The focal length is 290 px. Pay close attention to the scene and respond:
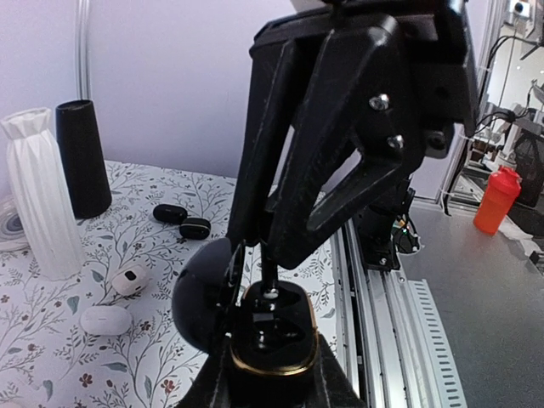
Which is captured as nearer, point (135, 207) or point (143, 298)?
point (143, 298)

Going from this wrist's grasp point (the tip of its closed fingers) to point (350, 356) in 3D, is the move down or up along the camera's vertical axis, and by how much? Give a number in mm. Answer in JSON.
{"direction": "down", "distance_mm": 140}

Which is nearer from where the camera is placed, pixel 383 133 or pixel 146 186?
pixel 383 133

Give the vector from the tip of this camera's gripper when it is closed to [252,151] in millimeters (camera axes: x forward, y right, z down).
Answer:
(9, -7, -69)

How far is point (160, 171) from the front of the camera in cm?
68.7

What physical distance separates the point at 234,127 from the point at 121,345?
21.18 inches

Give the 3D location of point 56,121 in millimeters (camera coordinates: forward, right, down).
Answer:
(392, -364, -135)

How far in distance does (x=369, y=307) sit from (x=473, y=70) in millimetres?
376

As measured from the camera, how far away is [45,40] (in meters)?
0.481

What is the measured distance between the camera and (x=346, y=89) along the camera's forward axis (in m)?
0.080

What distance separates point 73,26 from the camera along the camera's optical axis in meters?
0.556

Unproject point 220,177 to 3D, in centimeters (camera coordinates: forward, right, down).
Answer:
(69.2, -11.8, -5.5)

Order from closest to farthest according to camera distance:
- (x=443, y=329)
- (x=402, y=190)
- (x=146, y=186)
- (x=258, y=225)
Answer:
(x=258, y=225)
(x=443, y=329)
(x=402, y=190)
(x=146, y=186)

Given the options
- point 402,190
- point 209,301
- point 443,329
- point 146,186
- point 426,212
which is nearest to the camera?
point 209,301

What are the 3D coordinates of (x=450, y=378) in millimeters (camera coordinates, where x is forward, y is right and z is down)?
(273, 232, 229)

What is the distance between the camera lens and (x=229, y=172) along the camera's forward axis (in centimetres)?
74.3

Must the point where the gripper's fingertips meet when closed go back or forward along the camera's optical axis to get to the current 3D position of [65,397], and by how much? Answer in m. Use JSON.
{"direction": "forward", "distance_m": 0.114}

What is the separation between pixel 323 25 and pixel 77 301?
0.418 metres

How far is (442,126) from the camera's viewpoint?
0.329 feet

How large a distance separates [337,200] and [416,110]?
50 mm

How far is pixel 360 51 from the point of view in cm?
7.7

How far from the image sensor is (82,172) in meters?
0.442

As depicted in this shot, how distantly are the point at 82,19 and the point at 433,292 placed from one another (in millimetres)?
1011

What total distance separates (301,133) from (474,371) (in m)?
0.415

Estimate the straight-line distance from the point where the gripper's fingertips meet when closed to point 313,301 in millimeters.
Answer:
315

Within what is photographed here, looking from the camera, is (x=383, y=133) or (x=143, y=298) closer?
(x=383, y=133)

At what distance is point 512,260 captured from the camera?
0.503 meters
